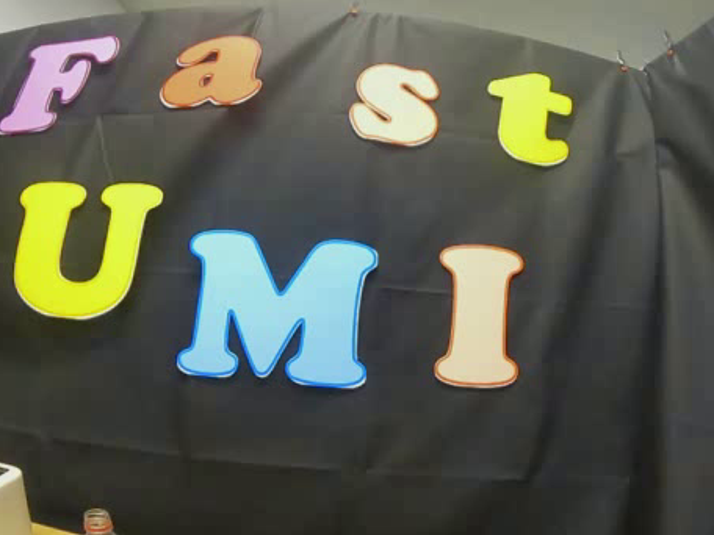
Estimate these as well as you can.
Operator: Give me the depth of the spot at (414, 154).
1. 4363 millimetres
2. 1008 millimetres
3. 9078 millimetres
4. 2097 millimetres
Robot: 2
Operator: dist the spot at (414, 154) to the spot at (390, 333)?
1. 1648 millimetres
2. 3270 millimetres
3. 831 millimetres
4. 419 millimetres
Robot: 4
Operator: What depth would a depth sensor at the camera report for the spot at (204, 283)?
1. 254 millimetres
2. 914 millimetres
3. 482 millimetres
Robot: 2
Operator: What's the depth to the spot at (390, 333)?
1. 86 millimetres
2. 189 millimetres
3. 900 millimetres
4. 412 millimetres
Robot: 3
